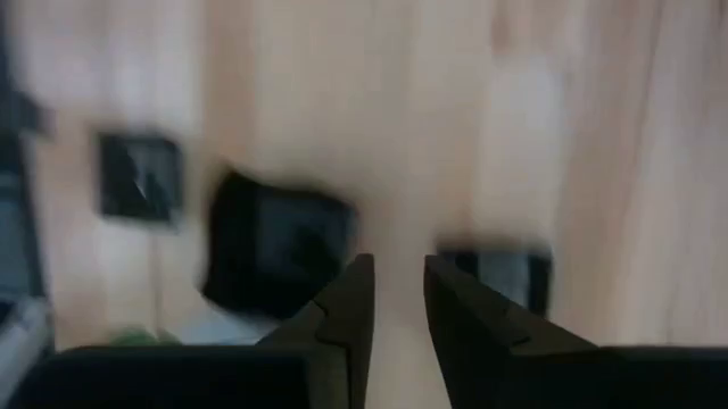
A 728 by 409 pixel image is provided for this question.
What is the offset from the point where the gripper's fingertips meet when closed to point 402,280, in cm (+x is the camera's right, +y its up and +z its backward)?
(1.2, -2.7, -11.8)

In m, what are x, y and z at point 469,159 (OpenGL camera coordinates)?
(0.059, 0.027, -0.208)

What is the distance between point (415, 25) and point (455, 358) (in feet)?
0.59

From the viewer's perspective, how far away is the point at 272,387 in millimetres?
35

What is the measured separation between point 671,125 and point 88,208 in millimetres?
372

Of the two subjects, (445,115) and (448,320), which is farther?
(445,115)

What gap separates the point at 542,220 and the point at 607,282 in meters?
0.05

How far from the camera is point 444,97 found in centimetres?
20.5

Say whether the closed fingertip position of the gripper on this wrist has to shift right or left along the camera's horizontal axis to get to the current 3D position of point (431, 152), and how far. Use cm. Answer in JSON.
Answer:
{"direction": "right", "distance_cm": 2.8}

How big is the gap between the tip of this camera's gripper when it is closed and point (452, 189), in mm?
114

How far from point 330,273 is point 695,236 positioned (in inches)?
7.75

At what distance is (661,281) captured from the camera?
0.648 ft

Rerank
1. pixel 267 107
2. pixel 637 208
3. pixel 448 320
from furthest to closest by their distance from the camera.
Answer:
pixel 267 107 → pixel 637 208 → pixel 448 320

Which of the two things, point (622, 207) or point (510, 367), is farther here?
point (622, 207)

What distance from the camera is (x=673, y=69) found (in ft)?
0.59

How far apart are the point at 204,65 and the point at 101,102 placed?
0.08 m

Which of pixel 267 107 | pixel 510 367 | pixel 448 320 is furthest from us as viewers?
pixel 267 107

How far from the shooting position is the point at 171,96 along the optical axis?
0.786 ft

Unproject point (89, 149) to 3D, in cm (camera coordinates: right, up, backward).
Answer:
(-19.7, 4.1, -25.9)

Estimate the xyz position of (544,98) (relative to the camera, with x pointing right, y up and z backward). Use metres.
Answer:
(0.096, 0.058, -0.195)

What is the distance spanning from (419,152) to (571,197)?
87mm

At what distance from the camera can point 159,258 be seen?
26.2 cm

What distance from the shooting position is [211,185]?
244 millimetres

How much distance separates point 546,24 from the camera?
0.621ft

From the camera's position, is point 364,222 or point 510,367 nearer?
point 510,367

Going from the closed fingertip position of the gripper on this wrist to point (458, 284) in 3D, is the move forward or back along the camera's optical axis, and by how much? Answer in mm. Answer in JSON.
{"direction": "back", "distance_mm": 26}

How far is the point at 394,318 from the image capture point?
23.2 centimetres
